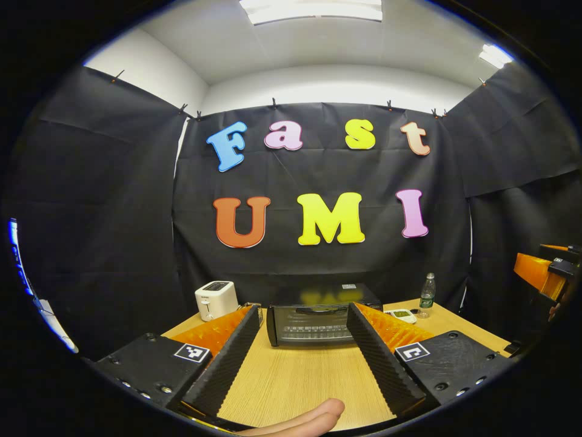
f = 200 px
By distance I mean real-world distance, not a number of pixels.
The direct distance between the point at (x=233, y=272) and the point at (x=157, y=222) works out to 515 mm.
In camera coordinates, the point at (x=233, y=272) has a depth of 956 mm.
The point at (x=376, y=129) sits 993 mm from the camera.
